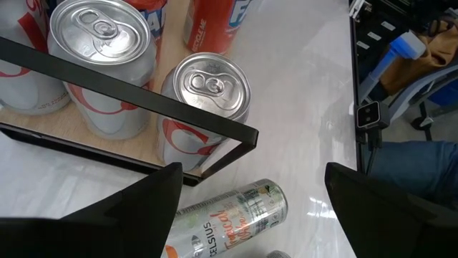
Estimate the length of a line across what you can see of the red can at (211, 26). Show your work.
Real size ≈ 7.0 cm
Opposite edges: (184, 26), (239, 26)
Apparent size = 239 - 184 = 55 px
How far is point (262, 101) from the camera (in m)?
0.379
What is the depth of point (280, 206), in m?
0.262
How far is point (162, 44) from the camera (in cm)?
29.4
